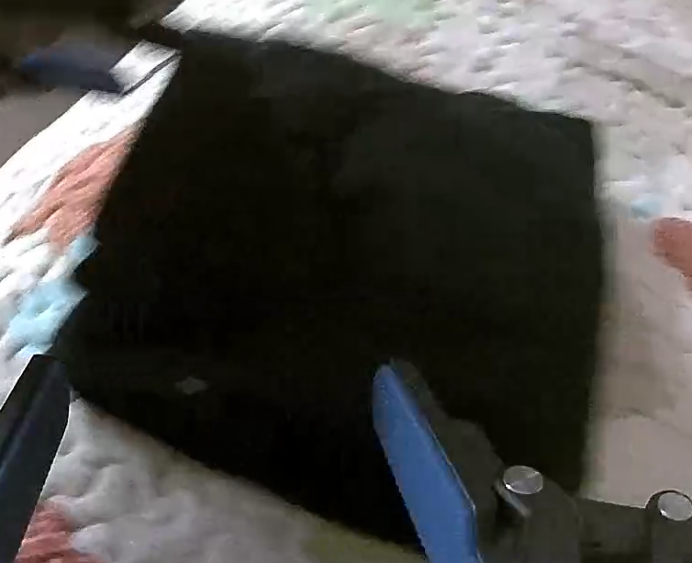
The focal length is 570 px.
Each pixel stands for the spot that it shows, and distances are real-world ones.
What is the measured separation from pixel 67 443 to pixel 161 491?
41 mm

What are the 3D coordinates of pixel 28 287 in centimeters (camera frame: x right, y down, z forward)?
(-13.9, 0.6, 22.2)

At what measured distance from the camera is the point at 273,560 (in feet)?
0.577

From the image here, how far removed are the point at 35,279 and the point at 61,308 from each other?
0.90 inches

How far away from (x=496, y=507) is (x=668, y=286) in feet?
0.774

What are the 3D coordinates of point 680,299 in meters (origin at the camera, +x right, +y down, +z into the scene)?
(0.177, 0.015, 0.258)

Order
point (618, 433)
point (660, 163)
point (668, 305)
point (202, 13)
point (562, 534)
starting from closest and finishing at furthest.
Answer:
point (562, 534) < point (618, 433) < point (668, 305) < point (660, 163) < point (202, 13)

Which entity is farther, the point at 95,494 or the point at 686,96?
the point at 686,96

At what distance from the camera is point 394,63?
31.4cm

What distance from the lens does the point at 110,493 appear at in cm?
17.9

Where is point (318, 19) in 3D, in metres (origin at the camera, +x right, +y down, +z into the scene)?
(-0.013, -0.165, 0.332)

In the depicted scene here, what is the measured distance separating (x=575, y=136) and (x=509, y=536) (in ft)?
0.752

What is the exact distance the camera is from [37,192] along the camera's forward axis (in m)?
0.261

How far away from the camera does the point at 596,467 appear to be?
21.0cm

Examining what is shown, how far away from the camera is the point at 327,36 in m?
0.324

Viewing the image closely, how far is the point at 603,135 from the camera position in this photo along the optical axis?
311mm

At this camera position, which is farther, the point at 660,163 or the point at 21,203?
the point at 660,163

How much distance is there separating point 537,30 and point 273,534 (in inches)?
13.50

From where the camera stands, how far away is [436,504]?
0.090 meters

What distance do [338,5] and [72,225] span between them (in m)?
0.225

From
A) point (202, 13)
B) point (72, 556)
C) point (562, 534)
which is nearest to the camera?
point (562, 534)

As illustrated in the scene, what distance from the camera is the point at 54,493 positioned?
17.5cm

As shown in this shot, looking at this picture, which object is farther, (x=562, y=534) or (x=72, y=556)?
(x=72, y=556)
